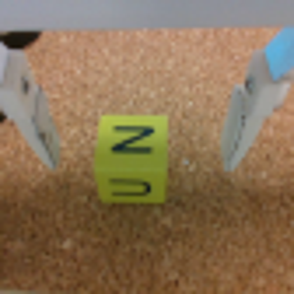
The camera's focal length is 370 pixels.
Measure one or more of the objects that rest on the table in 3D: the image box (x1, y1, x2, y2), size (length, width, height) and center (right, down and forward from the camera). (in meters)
yellow cube: [94, 116, 168, 203], [0.035, 0.034, 0.034], [-0.007, 0.008, 0.192] m

